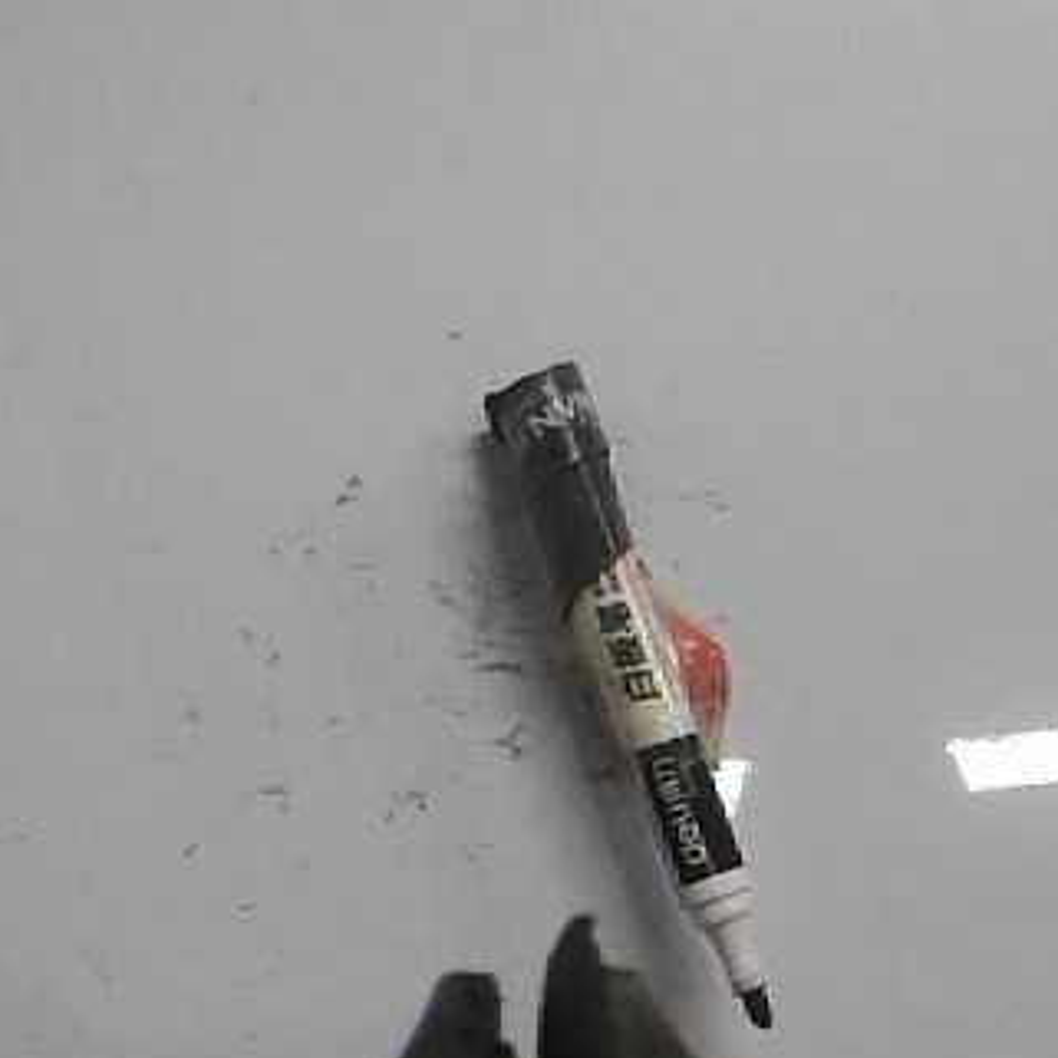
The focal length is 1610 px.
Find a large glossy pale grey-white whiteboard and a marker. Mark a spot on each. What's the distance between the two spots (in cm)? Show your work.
Large glossy pale grey-white whiteboard: pixel (37, 716), depth ≈ 34.3 cm
Marker: pixel (542, 420), depth ≈ 32.4 cm
Offset in the image plane ≈ 12.2 cm
Depth offset = 34.3 - 32.4 = 1.9 cm
Distance = sqrt(offset in the image plane^2 + depth offset^2) = sqrt(12.2^2 + 1.9^2) = 12.3 cm
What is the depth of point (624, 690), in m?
0.319
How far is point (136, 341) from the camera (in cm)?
35.3
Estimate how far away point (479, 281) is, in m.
0.355
